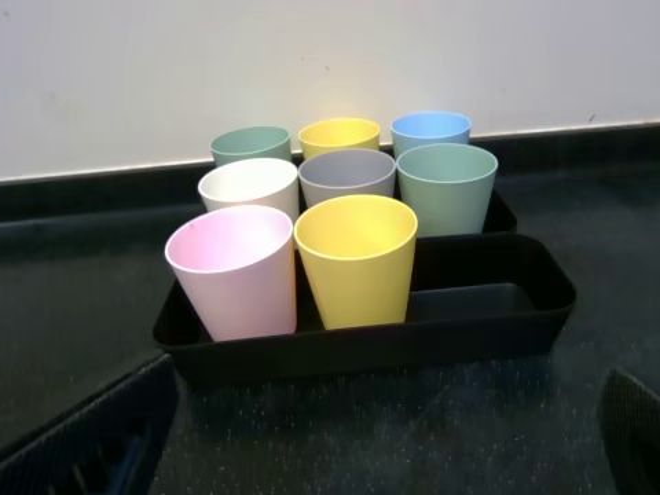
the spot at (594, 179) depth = 54 cm
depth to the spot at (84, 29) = 47 cm
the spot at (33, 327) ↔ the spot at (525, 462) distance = 39 cm
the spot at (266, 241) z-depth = 33 cm
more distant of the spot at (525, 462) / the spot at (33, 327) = the spot at (33, 327)
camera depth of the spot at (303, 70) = 49 cm
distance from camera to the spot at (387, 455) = 25 cm
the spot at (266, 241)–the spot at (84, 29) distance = 33 cm
